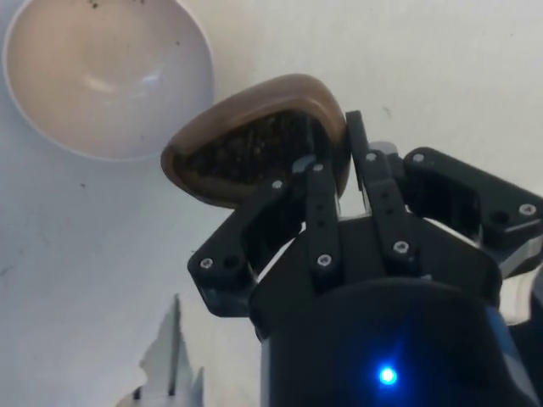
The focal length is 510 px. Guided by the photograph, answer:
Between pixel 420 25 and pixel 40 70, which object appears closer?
pixel 40 70

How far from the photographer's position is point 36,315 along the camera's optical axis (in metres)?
0.492

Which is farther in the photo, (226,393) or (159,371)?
(226,393)

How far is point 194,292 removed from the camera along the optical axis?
1.692 feet

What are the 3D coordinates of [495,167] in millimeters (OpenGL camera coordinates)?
(210, 43, -490)

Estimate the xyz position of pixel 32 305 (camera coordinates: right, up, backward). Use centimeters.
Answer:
(-22.3, -8.6, -48.3)

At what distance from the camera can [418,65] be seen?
0.403 meters

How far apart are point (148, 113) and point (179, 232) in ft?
0.448

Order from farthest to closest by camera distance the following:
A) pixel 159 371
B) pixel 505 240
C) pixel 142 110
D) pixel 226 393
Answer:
pixel 226 393 > pixel 159 371 > pixel 142 110 > pixel 505 240

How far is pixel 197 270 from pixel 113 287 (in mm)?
358

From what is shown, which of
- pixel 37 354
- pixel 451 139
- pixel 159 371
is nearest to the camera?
pixel 451 139

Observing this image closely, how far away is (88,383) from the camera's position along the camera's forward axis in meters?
0.572

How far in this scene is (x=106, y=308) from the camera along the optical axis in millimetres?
505

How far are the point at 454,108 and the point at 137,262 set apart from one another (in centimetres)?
31.0

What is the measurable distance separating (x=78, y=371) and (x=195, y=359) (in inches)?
4.88

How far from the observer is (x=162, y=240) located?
464mm

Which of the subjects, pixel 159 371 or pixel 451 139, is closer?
pixel 451 139

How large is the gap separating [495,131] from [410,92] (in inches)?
3.96

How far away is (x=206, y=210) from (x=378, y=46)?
19.6 centimetres

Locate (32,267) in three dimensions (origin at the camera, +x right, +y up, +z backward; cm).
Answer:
(-21.0, -4.8, -45.4)

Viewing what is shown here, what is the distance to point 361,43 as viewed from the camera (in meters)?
0.382

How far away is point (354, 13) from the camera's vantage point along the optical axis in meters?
0.367

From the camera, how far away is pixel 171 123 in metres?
0.347
